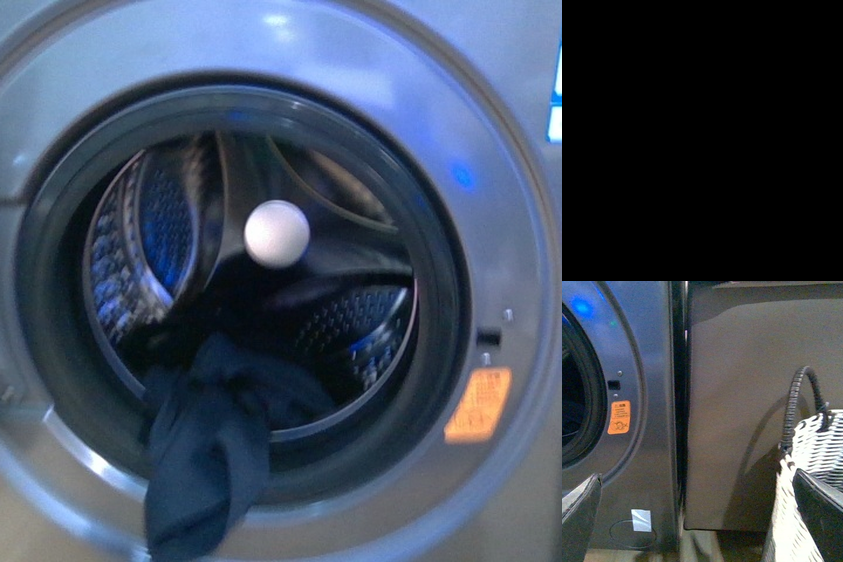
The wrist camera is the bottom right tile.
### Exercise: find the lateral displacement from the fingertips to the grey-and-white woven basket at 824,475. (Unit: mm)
right: 253 mm

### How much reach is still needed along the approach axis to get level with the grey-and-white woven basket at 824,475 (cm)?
22.5 cm

